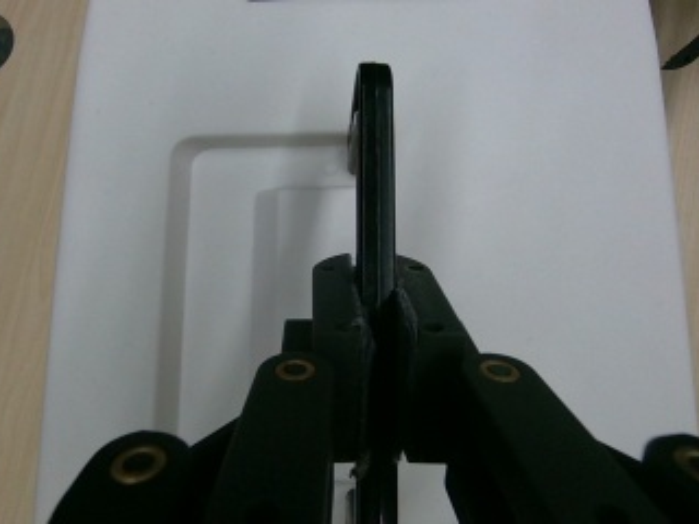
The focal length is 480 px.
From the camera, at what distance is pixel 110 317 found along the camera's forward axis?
119 mm

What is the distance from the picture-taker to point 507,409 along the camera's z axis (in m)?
0.064

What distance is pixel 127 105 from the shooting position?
0.131 m

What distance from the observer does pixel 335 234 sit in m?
0.126

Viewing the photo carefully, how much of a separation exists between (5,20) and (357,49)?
0.324 metres

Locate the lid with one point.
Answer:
(542, 219)

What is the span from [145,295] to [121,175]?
34 mm

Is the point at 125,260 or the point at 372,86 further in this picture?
the point at 125,260

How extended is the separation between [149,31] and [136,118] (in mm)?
28

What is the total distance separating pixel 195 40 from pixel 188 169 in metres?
0.038

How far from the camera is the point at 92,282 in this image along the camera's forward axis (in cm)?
12.1

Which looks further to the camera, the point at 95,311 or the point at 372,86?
the point at 95,311

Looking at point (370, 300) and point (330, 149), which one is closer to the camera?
point (370, 300)

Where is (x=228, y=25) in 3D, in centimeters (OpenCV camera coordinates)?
(-3.5, -6.9, 13.5)

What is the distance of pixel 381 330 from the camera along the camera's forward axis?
0.289 feet

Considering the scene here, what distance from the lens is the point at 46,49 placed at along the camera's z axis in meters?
0.312

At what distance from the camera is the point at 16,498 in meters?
0.274

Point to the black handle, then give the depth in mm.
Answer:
[376,164], 89 mm

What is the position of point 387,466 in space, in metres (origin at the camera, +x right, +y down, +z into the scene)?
(0.007, 0.036, 0.084)
